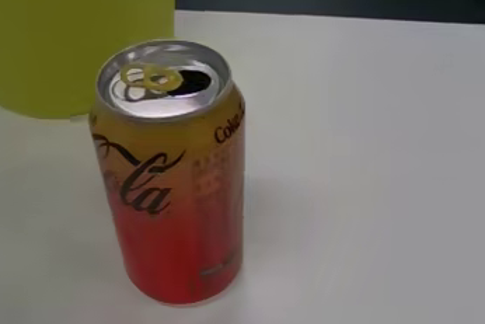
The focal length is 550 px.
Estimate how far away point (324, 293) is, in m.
0.285
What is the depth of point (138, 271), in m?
0.275
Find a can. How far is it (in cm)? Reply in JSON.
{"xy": [168, 142], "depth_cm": 20.4}
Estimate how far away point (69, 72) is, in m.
0.369
